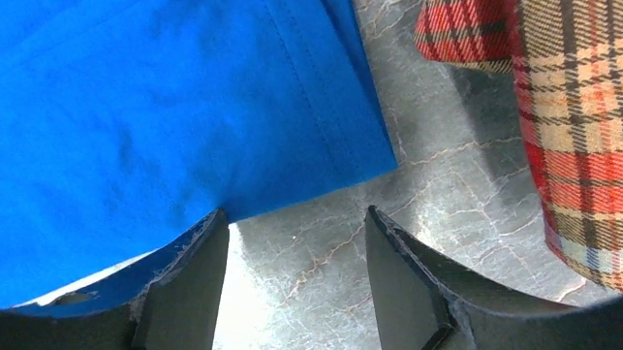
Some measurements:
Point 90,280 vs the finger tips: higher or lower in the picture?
lower
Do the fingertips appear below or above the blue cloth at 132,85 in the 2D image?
below
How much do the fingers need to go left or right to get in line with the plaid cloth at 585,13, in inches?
2.4 right
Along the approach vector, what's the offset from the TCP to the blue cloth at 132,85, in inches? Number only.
1.7
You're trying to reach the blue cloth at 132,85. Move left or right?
left
